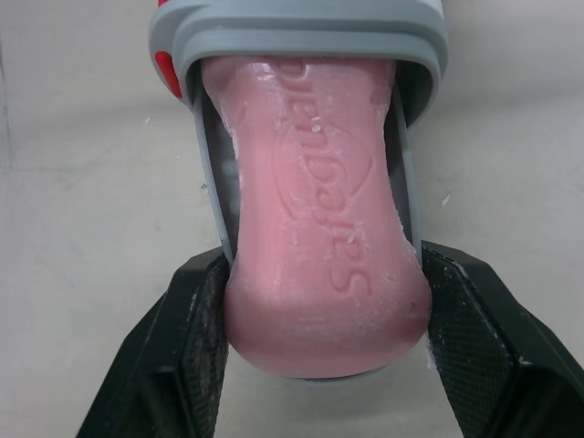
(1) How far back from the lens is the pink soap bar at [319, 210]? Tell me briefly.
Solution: Estimated at 7.4 centimeters.
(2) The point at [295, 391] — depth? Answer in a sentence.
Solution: The camera is 10.3 centimeters from the point at [295, 391].
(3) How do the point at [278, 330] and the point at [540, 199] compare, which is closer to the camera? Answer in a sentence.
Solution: The nearer one is the point at [278, 330].
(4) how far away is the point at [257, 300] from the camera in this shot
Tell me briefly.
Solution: 7.4 centimeters, roughly.
